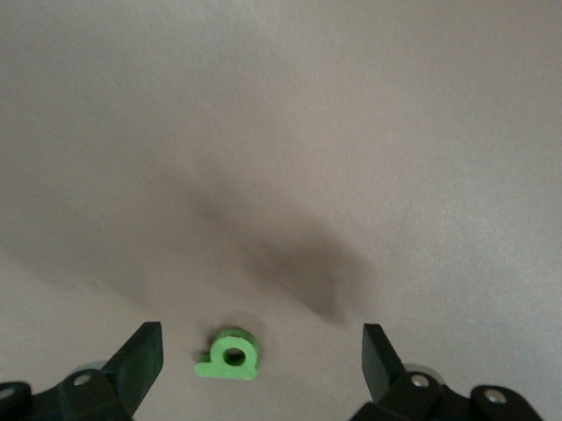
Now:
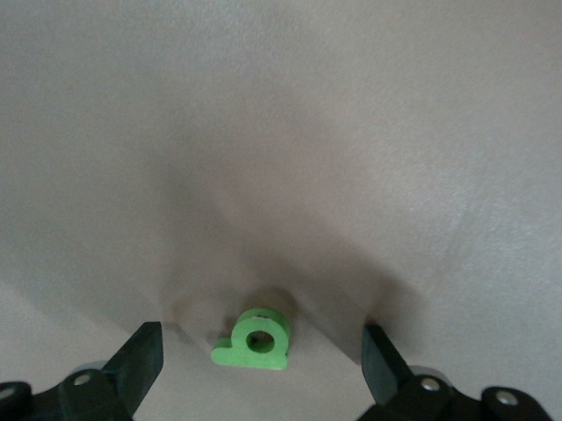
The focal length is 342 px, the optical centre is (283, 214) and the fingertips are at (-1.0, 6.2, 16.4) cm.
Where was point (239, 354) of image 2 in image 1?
[217, 367]
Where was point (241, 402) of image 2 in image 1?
[219, 407]
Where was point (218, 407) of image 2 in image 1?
[200, 412]
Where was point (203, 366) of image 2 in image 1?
[188, 377]
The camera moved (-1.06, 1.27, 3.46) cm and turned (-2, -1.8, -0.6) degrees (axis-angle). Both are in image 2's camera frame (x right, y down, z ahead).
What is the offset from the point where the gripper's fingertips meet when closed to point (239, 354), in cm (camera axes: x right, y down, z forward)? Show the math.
Match in image 1: (217, 367)
Lens distortion: small
Corrected for the turn = (217, 367) rotated by (2, 1.8, 0.6) degrees = (227, 351)
Disparity in x = 227 − 239 = -12 px
Pixels from centre = 227 − 283 = -56 px
Depth = (focal length × move right − pixels from centre × move ahead) ÷ disparity = (342 × (-1.06) − (-56) × 3.46) ÷ (-12) = (-362.52 − (-193.76)) ÷ (-12) = -168.76 ÷ (-12) = 14.1 cm
Right of the camera = (x − centre x) × depth ÷ focal length = (239 − 283) × 14.1 ÷ 342 = -1.8 cm
Down from the camera = (y − centre y) × depth ÷ focal length = (354 − 214) × 14.1 ÷ 342 = 5.8 cm
From the fingertips = (right, down, depth) − fingertips = (-1.8, 5.8, 14.1) − (-1.0, 6.2, 16.4) = (-0.8, -0.4, -2.3) cm
Would closing now pinch that exact spot? yes
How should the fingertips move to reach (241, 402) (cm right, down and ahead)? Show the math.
Match in image 1: (219, 407)
Lens distortion: small
Corrected for the turn = (219, 407) rotated by (2, 1.8, 0.6) degrees = (229, 390)
Disparity in x = 229 − 241 = -12 px
Pixels from centre = 229 − 283 = -54 px
Depth = (focal length × move right − pixels from centre × move ahead) ÷ disparity = (342 × (-1.06) − (-54) × 3.46) ÷ (-12) = (-362.52 − (-186.84)) ÷ (-12) = -175.68 ÷ (-12) = 14.6 cm
Right of the camera ≈ -1.9 cm
Down from the camera ≈ 8.1 cm
From the fingertips = (right, down, depth) − fingertips = (-1.9, 8.1, 14.6) − (-1.0, 6.2, 16.4) = (-0.9, 1.9, -1.8) cm
Would closing now pinch that exact spot? maybe
